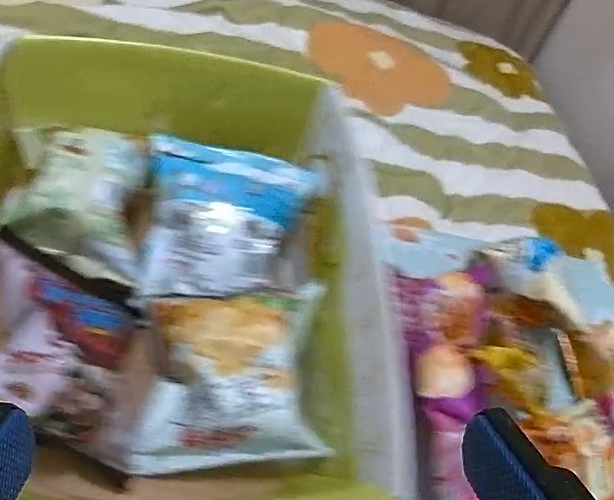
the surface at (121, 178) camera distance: 0.321 metres
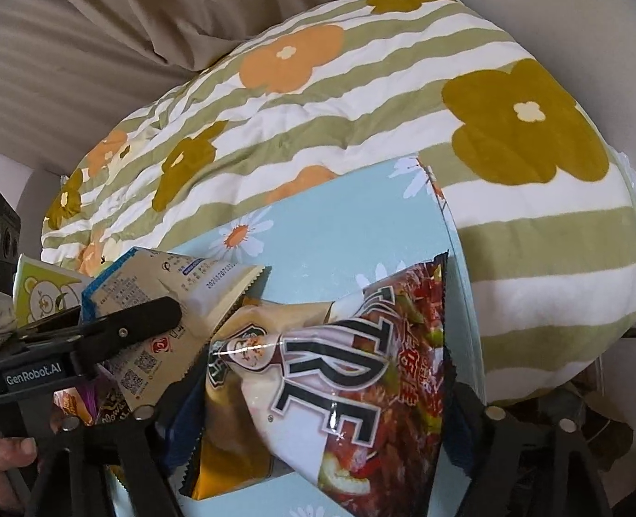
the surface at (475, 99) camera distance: 0.307 metres
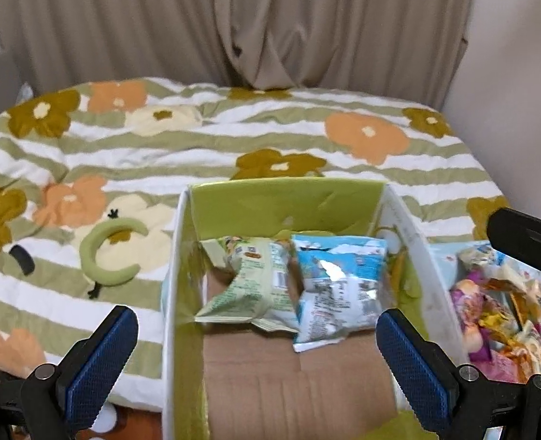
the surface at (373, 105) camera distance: 1.095 metres
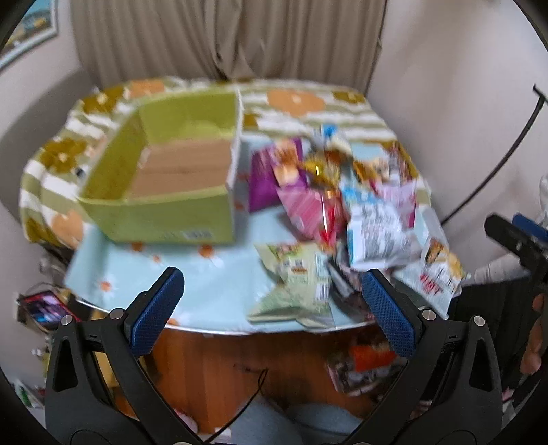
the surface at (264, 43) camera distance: 0.951 metres
